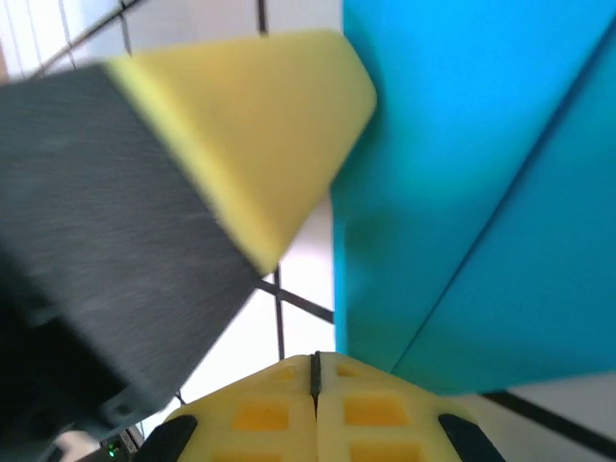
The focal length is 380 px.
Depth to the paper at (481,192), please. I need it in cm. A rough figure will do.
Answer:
7 centimetres
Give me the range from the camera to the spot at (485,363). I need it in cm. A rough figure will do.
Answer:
7 centimetres
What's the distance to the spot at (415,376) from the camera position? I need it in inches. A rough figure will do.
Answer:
3 inches
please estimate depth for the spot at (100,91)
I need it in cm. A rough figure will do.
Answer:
5 centimetres
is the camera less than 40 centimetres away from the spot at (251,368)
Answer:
yes
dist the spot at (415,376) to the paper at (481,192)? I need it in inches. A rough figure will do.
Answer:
2 inches
